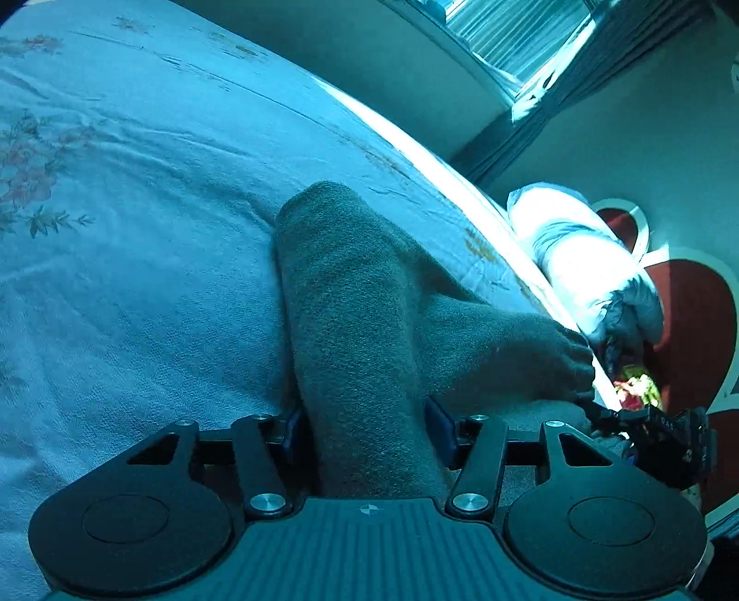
Please report the distance between the lens and the point at (152, 83).
(a) 225 mm
(b) 463 mm
Answer:
(a) 225 mm
What's the camera's distance to the point at (170, 274)?
(a) 71 mm
(b) 99 mm
(c) 139 mm
(d) 50 mm
Answer:
(c) 139 mm
Please report the distance between the lens and the point at (208, 282).
(a) 151 mm
(b) 71 mm
(c) 320 mm
(d) 681 mm
Answer:
(a) 151 mm
Please report the distance between the lens and the point at (168, 366).
(a) 212 mm
(b) 34 mm
(c) 62 mm
(d) 115 mm
Answer:
(d) 115 mm
How far from the camera would you say the point at (287, 382) is?
(a) 280 mm
(b) 529 mm
(c) 78 mm
(d) 148 mm
Answer:
(d) 148 mm
i need the depth for the point at (548, 270)
(a) 1831 mm
(b) 3866 mm
(c) 868 mm
Answer:
(c) 868 mm
is the point at (166, 438) further away than 200 mm from cam
(a) Yes
(b) No
Answer:
(b) No
